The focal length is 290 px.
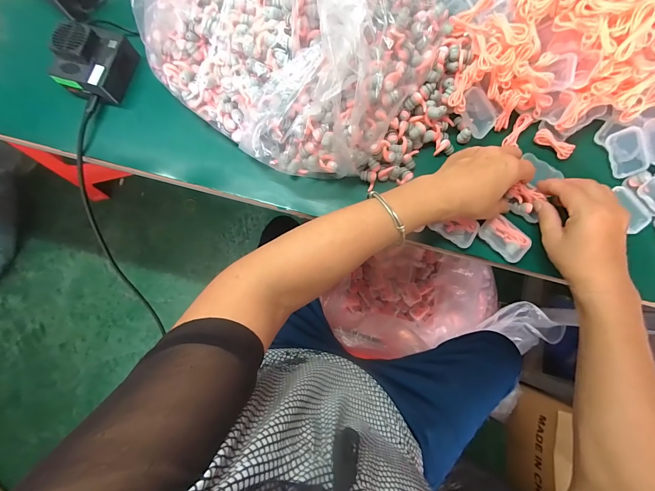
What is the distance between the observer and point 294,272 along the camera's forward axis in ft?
0.79

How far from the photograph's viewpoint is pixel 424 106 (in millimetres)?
332

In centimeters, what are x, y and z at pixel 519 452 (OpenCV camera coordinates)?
(57.8, 62.4, 87.1)

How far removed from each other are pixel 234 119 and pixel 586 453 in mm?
490

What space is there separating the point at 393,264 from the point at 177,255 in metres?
0.74

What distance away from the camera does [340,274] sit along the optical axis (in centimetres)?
26.5

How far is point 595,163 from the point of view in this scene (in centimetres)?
37.3

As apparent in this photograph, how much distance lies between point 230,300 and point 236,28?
0.955 ft

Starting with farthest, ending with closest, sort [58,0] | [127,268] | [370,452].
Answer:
[127,268] → [58,0] → [370,452]

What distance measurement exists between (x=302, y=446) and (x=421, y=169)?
0.32 meters

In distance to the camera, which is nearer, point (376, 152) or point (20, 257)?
point (376, 152)

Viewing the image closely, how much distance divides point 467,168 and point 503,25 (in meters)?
0.18

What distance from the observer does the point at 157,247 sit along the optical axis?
101.3 cm

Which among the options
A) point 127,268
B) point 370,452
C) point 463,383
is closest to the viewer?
point 370,452

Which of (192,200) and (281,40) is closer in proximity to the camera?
(281,40)

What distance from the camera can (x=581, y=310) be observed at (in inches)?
11.37

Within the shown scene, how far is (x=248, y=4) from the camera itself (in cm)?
32.0

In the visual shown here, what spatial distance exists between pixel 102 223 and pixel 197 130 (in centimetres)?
93.6

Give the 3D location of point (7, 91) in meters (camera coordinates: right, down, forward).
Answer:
(-0.417, -0.201, 0.378)

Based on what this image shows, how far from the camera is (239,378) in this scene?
19.6cm

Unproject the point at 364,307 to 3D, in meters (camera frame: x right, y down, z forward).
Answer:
(0.104, 0.175, 0.813)

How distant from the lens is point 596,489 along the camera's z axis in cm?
25.7
